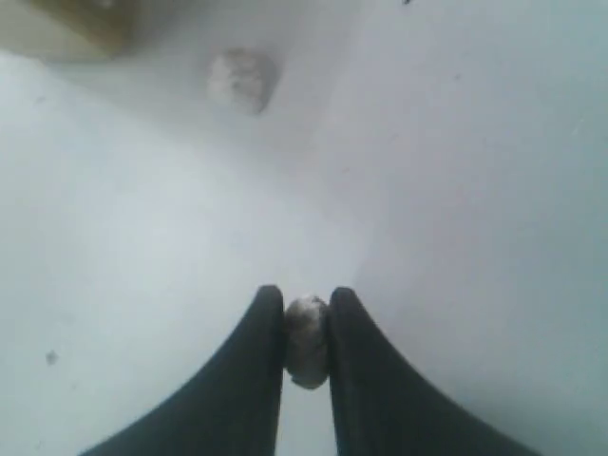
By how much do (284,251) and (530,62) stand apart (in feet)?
0.323

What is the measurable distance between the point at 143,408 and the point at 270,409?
0.103 metres

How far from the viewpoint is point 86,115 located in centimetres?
18.1

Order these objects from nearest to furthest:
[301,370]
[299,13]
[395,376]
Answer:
1. [395,376]
2. [301,370]
3. [299,13]

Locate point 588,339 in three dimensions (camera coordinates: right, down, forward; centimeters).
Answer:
(8.1, 3.7, 13.4)

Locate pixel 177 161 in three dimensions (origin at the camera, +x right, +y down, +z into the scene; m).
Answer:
(-0.046, -0.017, 0.170)

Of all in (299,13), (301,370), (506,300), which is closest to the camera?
(301,370)

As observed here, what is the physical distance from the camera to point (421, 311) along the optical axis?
0.145m

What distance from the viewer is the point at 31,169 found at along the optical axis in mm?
184

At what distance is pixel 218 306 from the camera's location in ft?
0.525

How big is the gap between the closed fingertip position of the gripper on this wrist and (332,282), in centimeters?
3.5

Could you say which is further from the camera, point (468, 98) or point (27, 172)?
point (27, 172)

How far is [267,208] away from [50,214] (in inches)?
3.37

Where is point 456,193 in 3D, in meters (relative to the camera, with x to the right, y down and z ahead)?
(0.048, -0.004, 0.147)

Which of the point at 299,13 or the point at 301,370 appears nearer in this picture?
the point at 301,370

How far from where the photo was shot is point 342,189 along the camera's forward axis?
15.6cm

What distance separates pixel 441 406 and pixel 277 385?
0.033 metres

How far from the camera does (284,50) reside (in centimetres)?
16.6

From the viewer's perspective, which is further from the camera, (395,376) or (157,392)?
(157,392)

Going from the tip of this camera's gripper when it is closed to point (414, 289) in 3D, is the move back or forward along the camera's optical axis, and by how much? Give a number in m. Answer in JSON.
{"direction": "forward", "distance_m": 0.026}

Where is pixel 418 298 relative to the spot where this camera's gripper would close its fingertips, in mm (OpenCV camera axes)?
(34, -5, 25)

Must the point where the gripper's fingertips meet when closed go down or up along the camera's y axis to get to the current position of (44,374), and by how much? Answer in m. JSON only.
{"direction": "down", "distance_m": 0.027}

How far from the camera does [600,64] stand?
14.3 cm

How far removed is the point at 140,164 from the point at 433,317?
11.6cm

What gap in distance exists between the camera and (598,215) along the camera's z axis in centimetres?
13.7

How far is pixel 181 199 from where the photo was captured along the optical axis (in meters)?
0.168
